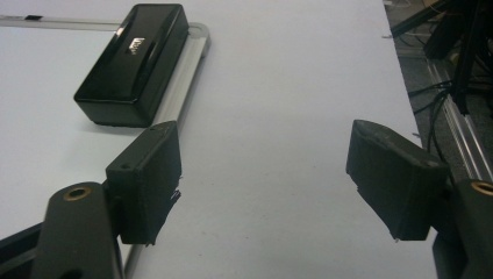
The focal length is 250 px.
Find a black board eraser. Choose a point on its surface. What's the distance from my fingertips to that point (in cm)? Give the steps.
Where the fingertips would meet: at (266, 154), depth ≈ 11.2 cm
Black board eraser: at (119, 95), depth ≈ 17.4 cm
Forward = object depth − fingertip depth = 17.4 − 11.2 = 6.2 cm
Right of the fingertips ≈ -9.7 cm
Down from the fingertips ≈ -3.7 cm
Distance = √(forward² + right² + down²) = √(6.2² + (-9.7)² + (-3.7)²) = 12.1 cm
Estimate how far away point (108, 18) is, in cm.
30.0
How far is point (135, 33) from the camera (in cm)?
21.3
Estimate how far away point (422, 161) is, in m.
0.071
